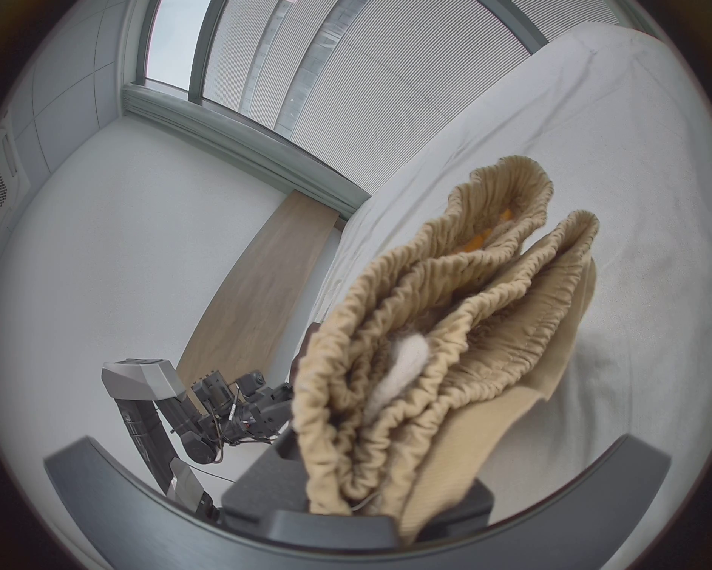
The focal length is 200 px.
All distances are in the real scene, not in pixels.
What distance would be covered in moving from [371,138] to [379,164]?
17.3 centimetres

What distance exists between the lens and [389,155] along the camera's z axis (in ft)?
3.480

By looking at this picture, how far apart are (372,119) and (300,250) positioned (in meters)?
0.884

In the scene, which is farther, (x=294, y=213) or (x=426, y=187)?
(x=294, y=213)

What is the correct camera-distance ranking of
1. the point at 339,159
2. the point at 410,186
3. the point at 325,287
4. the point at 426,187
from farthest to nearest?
the point at 339,159 → the point at 325,287 → the point at 410,186 → the point at 426,187

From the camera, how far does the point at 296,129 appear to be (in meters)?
1.052

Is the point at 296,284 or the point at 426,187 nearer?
the point at 426,187

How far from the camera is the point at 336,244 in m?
1.351

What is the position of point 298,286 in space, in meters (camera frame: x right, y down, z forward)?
(-0.320, 0.009, 1.069)

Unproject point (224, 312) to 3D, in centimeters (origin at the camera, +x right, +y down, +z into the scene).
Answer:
(-64.4, 13.1, 84.3)

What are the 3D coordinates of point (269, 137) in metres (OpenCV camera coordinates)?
(-0.556, -0.947, 1.013)

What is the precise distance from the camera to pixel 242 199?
3.731 feet

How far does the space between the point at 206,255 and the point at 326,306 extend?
74.1 cm

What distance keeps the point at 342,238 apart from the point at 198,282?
0.889 m

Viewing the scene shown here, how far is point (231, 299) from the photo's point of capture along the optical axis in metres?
0.880

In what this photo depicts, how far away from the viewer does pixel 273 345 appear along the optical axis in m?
0.895

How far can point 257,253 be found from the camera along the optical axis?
1028mm

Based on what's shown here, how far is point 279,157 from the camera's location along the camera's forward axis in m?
1.072

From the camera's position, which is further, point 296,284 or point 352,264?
point 296,284

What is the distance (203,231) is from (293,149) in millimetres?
754

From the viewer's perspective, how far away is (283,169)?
1.147 m

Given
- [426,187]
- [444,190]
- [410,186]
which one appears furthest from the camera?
[410,186]

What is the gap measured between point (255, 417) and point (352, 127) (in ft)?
4.435
